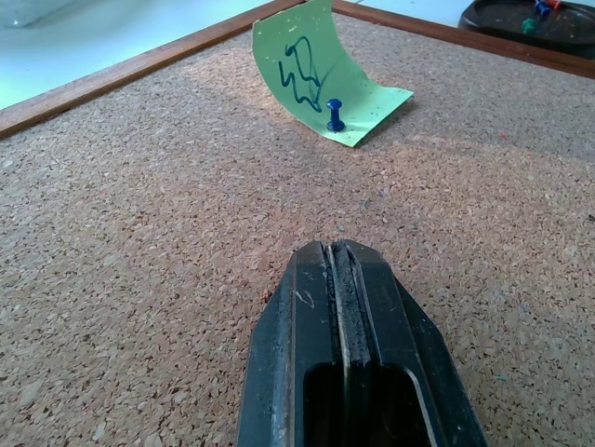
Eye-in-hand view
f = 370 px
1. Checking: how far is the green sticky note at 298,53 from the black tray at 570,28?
Close to 0.211 m.
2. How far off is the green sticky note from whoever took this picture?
It's about 0.166 m away.
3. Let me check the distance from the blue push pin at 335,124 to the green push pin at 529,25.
Approximately 0.191 m.
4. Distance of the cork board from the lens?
Around 0.120 m.
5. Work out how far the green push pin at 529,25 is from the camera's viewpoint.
Looks like 0.244 m.
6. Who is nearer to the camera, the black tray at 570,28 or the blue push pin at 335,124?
The blue push pin is closest.
